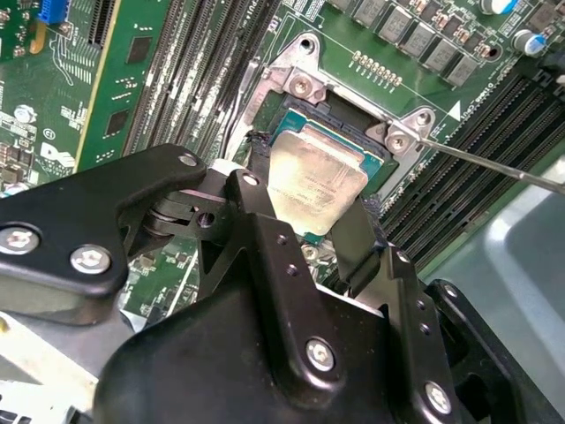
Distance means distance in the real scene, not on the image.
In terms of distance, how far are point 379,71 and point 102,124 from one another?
10.5 cm

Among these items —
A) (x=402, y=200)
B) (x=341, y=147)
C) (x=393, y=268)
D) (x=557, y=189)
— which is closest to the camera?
(x=557, y=189)

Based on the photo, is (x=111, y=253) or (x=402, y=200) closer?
(x=111, y=253)

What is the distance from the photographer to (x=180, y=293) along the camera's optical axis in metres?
0.211

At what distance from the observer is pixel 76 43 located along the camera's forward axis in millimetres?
134

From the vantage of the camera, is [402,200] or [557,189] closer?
[557,189]

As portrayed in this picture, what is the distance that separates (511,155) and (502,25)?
5.3cm

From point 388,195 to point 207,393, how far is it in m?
0.131

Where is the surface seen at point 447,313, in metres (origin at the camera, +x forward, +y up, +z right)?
(0.107, -0.032, 0.051)

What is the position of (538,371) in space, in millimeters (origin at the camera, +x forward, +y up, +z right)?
(124, -58, 93)

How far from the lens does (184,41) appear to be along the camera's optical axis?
0.129 meters

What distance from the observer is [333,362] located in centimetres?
6.2

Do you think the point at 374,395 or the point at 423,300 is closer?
the point at 374,395

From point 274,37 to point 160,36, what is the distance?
0.137 ft

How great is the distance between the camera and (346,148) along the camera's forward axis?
0.145 m

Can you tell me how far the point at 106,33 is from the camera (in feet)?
0.400

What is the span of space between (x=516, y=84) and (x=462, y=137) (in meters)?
0.026

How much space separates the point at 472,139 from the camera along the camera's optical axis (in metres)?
0.145

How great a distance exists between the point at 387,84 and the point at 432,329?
0.093 metres

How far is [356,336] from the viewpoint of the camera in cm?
8.0

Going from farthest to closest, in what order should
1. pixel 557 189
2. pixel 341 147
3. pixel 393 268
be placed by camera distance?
1. pixel 341 147
2. pixel 393 268
3. pixel 557 189

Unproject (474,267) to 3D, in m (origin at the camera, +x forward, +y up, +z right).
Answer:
(0.169, -0.028, 0.094)

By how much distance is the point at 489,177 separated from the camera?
0.155m
